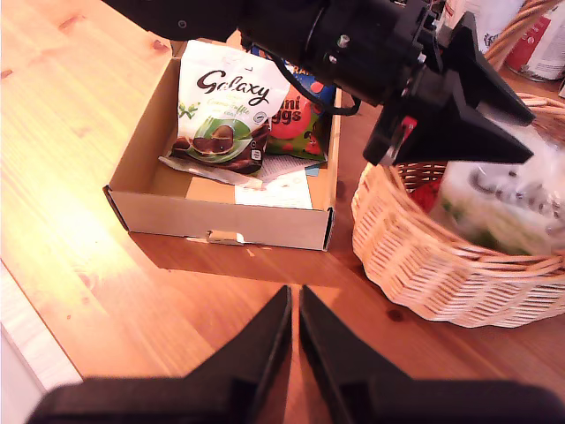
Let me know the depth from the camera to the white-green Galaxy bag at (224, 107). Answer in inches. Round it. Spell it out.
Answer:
Sixteen inches
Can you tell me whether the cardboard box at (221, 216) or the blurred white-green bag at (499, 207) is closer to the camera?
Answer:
The blurred white-green bag
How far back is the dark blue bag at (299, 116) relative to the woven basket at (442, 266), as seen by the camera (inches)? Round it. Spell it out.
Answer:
Seven inches
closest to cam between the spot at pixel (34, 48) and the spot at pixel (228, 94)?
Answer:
The spot at pixel (228, 94)
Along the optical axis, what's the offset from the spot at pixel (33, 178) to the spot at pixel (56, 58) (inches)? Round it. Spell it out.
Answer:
Five inches
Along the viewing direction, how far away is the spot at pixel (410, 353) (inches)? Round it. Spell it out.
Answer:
Thirteen inches
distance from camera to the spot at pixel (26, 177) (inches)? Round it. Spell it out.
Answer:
Seventeen inches
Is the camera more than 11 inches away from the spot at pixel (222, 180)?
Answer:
Yes
